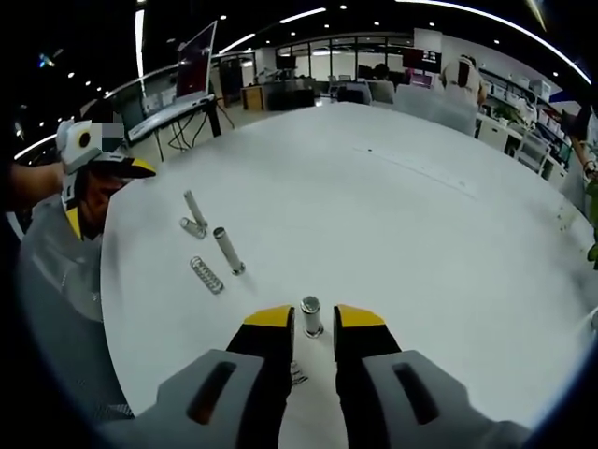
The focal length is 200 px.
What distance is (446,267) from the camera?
0.185 meters

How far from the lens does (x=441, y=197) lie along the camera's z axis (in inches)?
11.08

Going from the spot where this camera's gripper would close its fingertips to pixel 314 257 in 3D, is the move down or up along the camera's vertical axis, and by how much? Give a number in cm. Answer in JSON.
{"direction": "up", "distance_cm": 2.2}

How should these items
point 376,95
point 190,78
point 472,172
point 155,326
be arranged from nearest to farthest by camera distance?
point 155,326
point 472,172
point 190,78
point 376,95

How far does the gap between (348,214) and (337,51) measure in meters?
6.072

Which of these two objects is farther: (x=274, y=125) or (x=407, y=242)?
(x=274, y=125)

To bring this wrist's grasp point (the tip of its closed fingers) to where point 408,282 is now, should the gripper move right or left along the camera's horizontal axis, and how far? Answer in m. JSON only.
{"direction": "right", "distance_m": 0.101}

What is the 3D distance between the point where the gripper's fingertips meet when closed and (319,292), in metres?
0.056

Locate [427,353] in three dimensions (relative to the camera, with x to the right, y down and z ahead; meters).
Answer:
(0.106, 0.116, 0.121)

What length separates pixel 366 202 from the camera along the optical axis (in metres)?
0.278

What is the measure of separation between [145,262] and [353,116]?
31.77 inches

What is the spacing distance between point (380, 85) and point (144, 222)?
2.785 metres

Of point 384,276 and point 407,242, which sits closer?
point 384,276

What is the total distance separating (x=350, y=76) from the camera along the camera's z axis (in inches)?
170.76

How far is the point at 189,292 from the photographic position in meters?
0.180

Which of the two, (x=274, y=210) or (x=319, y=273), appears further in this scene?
(x=274, y=210)

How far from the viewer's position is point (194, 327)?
0.151m

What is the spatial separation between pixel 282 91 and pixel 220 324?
16.840ft

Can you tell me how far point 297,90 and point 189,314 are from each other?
5205 millimetres

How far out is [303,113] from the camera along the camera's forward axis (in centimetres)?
76.2

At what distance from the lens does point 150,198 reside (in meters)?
0.338

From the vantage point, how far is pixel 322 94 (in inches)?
186.27

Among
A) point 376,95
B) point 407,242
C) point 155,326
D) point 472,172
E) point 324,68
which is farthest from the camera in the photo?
point 324,68

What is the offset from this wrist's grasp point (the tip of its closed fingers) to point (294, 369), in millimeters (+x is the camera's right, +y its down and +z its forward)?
(-13, 57, 1)

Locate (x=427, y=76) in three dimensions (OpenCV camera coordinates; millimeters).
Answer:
(1956, -2341, 2106)

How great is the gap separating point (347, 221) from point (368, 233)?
0.109 feet

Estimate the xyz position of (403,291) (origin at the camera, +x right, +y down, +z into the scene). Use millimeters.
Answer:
(96, 70, 172)
